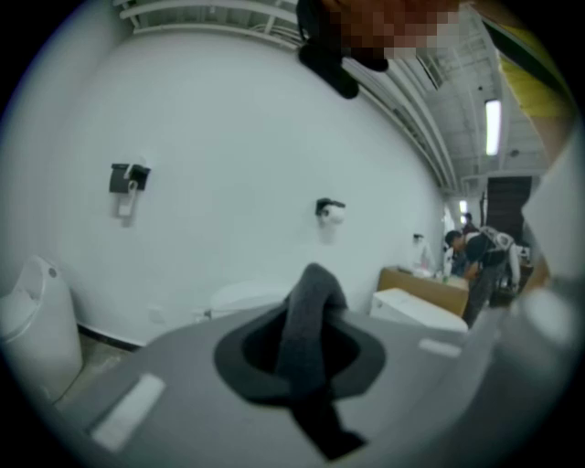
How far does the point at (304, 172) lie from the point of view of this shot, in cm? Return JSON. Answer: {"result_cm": 79.3}
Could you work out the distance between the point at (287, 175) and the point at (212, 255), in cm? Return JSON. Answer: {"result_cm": 58.3}
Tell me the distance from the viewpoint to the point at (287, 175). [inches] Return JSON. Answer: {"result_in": 29.5}
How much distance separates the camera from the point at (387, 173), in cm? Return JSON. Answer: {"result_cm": 119.6}
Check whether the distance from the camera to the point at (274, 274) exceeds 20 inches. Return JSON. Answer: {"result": true}
